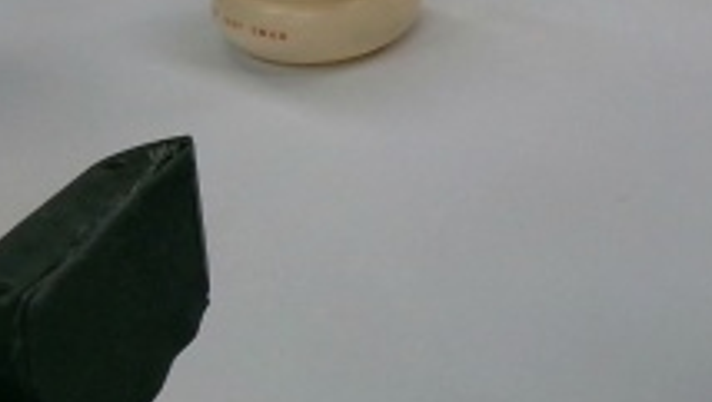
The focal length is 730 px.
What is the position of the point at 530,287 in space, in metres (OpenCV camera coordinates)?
(0.053, 0.026, 0.219)

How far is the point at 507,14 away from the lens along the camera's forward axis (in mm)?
367

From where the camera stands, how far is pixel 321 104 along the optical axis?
0.312 meters

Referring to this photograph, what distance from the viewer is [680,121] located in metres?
0.277

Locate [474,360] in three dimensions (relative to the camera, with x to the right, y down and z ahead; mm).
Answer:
(33, 43, 201)

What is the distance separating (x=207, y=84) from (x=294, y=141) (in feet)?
0.216

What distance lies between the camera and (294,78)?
0.333 metres

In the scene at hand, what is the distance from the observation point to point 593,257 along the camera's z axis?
0.225m

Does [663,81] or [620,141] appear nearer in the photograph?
[620,141]

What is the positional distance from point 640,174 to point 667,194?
1.4cm

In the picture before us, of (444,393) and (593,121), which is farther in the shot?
(593,121)

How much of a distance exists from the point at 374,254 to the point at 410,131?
0.071 m

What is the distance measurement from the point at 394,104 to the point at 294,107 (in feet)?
0.140

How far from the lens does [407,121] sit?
296 millimetres

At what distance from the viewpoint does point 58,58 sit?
0.368 meters

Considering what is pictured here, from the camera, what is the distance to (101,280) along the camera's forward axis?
7.4 centimetres

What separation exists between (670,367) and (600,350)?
0.019 meters

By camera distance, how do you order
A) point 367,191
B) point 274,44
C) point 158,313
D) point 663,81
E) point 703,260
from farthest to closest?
1. point 274,44
2. point 663,81
3. point 367,191
4. point 703,260
5. point 158,313

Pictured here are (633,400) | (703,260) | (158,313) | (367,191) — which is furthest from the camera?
(367,191)

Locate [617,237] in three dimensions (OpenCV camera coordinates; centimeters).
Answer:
(8.6, 1.2, 23.1)

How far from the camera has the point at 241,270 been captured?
0.782ft

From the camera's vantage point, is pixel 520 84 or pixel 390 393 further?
pixel 520 84

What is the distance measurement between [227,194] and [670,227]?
15.5 centimetres
